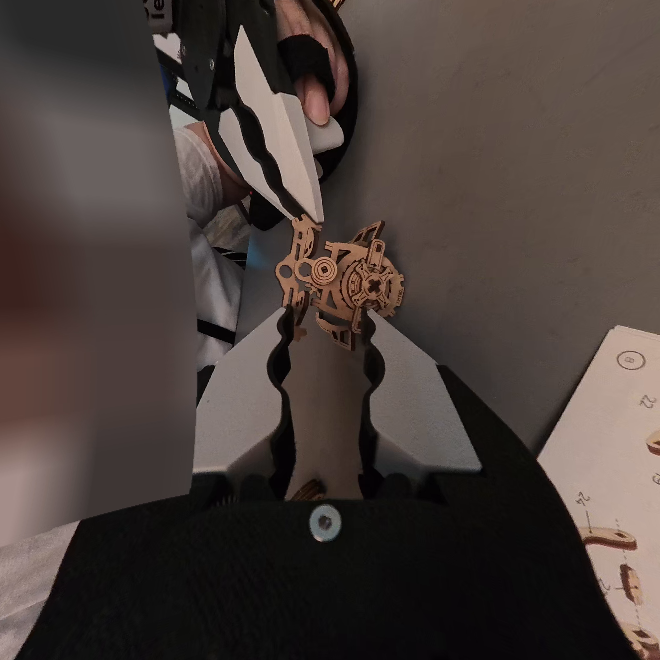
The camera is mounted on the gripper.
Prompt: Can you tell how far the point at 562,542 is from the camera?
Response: 2.0 inches from the camera.

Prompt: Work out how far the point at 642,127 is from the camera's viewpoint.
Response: 4.0 inches from the camera.

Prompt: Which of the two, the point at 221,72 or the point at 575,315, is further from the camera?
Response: It's the point at 221,72.

